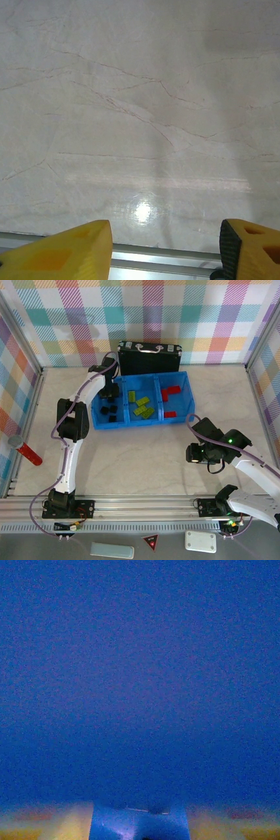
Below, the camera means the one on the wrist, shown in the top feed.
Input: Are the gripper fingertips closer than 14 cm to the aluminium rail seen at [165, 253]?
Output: no
